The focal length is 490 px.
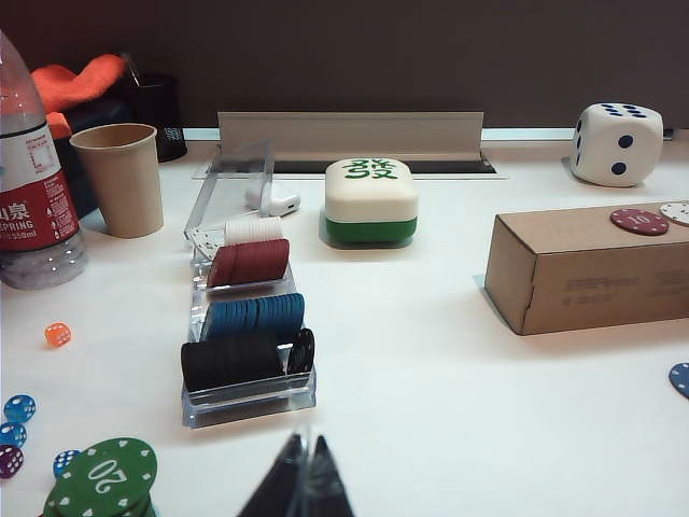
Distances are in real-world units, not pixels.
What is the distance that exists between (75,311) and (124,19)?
1.439ft

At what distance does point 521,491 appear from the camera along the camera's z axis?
0.248 m

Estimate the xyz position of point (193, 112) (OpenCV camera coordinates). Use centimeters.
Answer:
(-22.9, -21.0, 70.0)

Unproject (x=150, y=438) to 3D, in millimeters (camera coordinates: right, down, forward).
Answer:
(-115, 101, 277)

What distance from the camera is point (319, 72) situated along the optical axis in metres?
0.674

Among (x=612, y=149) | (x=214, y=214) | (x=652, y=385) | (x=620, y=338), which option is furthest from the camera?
(x=612, y=149)

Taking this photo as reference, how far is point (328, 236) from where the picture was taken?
0.482 meters

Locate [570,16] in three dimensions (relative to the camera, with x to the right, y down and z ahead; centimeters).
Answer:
(28.3, -31.8, 64.3)

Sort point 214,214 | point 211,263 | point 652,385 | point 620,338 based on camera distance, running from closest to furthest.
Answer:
point 652,385, point 620,338, point 211,263, point 214,214

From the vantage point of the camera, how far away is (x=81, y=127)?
49.0 cm

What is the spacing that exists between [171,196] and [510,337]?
1.350 ft

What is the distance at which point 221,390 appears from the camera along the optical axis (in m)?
0.273

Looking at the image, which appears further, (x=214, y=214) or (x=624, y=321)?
(x=214, y=214)

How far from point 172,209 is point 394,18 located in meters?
0.375

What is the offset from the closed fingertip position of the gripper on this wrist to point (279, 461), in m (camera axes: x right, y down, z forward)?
(-0.031, 0.071, 0.169)

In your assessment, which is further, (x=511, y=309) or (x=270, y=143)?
(x=270, y=143)

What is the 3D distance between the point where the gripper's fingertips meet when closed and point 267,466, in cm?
18.5

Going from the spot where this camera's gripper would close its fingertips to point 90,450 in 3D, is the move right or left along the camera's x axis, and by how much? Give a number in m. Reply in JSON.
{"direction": "left", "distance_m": 0.104}

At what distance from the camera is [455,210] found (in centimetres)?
53.3

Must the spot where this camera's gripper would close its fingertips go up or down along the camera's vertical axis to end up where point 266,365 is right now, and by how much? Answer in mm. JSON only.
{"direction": "down", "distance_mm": 23}

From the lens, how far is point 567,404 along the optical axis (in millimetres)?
297

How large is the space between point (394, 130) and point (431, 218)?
0.216 metres

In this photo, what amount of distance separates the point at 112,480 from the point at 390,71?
0.609m

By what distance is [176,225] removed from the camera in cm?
50.5

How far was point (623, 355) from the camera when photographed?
13.10 inches

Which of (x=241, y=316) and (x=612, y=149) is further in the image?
(x=612, y=149)

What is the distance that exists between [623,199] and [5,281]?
2.024 feet
